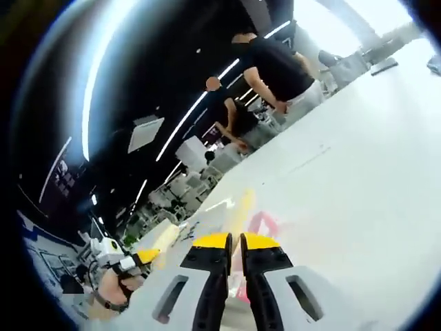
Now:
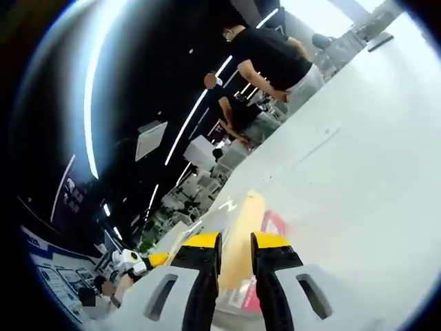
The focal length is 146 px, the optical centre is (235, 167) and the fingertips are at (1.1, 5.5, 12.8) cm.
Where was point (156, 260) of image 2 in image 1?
[146, 256]
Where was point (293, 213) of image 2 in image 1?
[284, 217]
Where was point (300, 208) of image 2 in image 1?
[292, 213]
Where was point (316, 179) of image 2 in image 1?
[309, 187]
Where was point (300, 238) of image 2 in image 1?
[291, 240]
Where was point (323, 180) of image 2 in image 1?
[315, 188]
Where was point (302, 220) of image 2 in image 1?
[293, 224]
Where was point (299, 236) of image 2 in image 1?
[290, 238]
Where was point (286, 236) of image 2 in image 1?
[277, 238]
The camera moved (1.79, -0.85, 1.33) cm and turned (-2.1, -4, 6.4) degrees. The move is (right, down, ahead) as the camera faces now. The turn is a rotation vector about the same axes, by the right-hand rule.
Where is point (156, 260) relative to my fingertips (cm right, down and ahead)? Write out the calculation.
Match in image 1: (146, 256)
Lens distortion: too large to triangulate
Estimated depth ≈ 23.4 cm
Right of the camera ≈ -17.2 cm
Down from the camera ≈ 20.0 cm
From the fingertips = (right, down, depth) - fingertips = (-17.2, 20.0, 23.4) - (1.1, 5.5, 12.8) = (-18.3, 14.5, 10.6) cm
Would the fingertips close on that exact spot? no
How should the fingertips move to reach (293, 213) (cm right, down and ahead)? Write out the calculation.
Match in image 1: (284, 217)
Lens distortion: small
With the camera's turn undone = (284, 217) rotated by (2.1, 4, -6.4) degrees = (300, 206)
Disparity in x = 300 - 293 = 7 px, too small to triangulate
Estimated depth ≈ 22.5 cm
Right of the camera ≈ 9.7 cm
Down from the camera ≈ 7.7 cm
From the fingertips = (right, down, depth) - fingertips = (9.7, 7.7, 22.5) - (1.1, 5.5, 12.8) = (8.6, 2.2, 9.7) cm
Would the fingertips close on that exact spot? no
